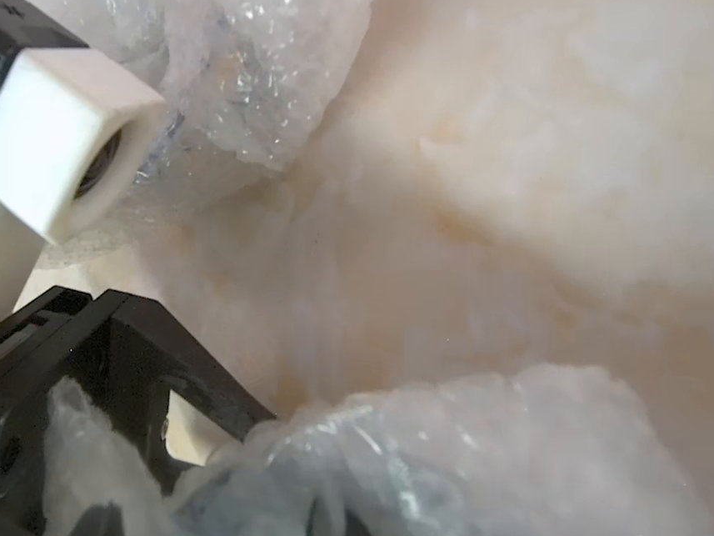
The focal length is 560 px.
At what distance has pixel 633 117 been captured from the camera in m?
0.138

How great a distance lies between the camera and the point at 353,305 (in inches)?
6.85

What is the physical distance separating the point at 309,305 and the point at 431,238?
46 mm

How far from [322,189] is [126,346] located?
3.12 inches

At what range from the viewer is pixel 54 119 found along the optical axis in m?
0.087

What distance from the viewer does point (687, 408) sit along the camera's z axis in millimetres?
126

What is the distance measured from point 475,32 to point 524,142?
35mm

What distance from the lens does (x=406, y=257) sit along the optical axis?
165 millimetres

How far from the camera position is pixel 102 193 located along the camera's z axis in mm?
103

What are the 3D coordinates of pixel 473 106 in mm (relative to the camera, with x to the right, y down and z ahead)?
(29, -41, 160)

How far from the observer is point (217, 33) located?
0.132 m

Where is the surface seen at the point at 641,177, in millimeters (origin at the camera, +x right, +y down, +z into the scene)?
(57, -19, 136)

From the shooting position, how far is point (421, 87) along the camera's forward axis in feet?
0.561

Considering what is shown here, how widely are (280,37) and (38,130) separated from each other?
6.7 cm

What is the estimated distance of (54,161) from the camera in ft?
0.292

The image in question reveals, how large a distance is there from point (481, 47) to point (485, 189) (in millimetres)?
38

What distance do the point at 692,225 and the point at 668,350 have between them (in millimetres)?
24

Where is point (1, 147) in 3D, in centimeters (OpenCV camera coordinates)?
(-6.4, -2.0, 8.9)
